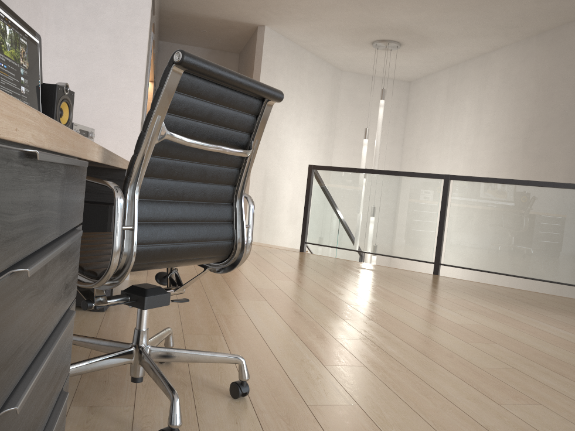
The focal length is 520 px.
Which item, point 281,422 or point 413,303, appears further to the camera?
point 413,303

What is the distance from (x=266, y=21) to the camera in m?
6.30

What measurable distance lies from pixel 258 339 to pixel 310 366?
1.19ft

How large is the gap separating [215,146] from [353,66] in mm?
7076

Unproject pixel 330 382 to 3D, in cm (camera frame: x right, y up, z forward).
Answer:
(16, -62, 191)

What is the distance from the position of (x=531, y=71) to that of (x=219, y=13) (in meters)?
3.65

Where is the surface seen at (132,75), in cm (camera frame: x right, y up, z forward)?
(-99, 89, 331)

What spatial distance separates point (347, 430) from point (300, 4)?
198 inches

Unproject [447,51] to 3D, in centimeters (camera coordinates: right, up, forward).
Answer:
(209, 214, 679)

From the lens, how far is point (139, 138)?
126 cm

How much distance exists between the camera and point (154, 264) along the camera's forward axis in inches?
55.5

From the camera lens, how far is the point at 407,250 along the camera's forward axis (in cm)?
534

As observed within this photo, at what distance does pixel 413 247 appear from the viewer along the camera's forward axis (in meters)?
5.31

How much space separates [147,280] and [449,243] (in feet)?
9.98

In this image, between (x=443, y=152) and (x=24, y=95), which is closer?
(x=24, y=95)

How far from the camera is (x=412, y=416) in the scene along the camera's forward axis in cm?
169

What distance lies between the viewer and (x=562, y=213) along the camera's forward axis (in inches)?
182

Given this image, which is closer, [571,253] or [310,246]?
[571,253]

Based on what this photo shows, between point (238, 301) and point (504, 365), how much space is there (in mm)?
1486

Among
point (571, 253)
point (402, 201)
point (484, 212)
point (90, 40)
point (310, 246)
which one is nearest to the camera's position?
point (90, 40)

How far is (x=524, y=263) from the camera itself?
478cm

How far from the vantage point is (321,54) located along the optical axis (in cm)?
756

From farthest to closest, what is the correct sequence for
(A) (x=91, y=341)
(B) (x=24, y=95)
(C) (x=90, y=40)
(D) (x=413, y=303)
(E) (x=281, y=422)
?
(D) (x=413, y=303) → (C) (x=90, y=40) → (B) (x=24, y=95) → (A) (x=91, y=341) → (E) (x=281, y=422)
